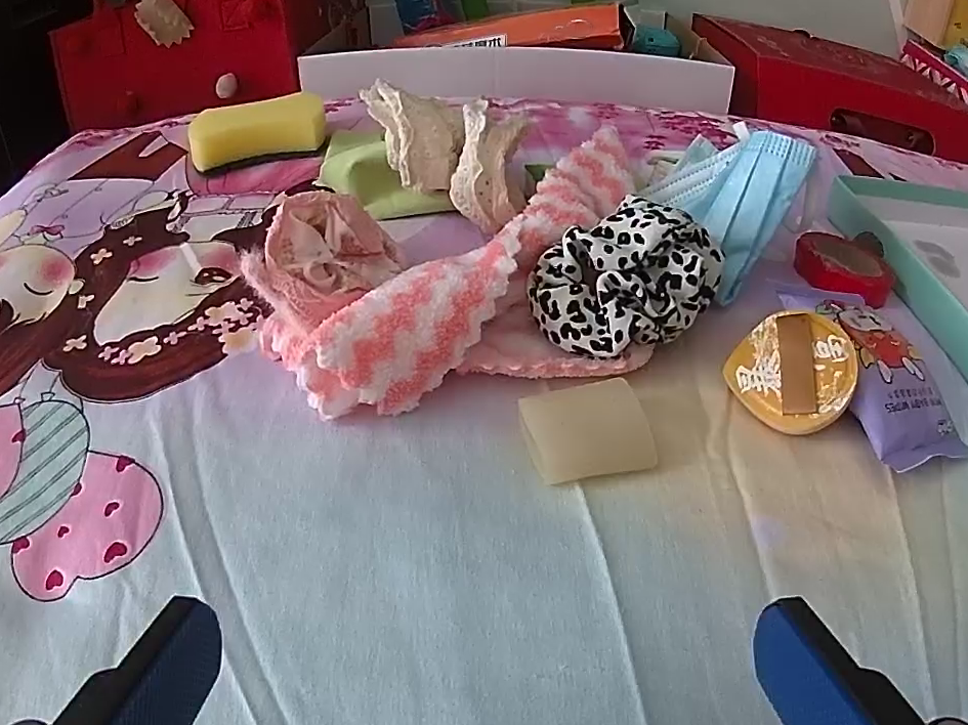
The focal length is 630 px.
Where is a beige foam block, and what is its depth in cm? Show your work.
Location: (581, 432)
Edge pixels: (528, 445), (646, 420)
Apparent size = √((646 − 528)² + (445 − 420)²) = 121 px
Real size ≈ 4.1 cm
Distance = focal length × real size / apparent size = 630 × 4.1 / 121 = 21.3 cm
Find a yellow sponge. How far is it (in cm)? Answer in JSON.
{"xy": [245, 131], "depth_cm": 36.8}
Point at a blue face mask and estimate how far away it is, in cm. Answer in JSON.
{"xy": [741, 192], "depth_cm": 25.3}
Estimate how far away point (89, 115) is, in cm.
52.7
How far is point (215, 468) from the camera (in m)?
0.207
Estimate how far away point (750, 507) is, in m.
0.196
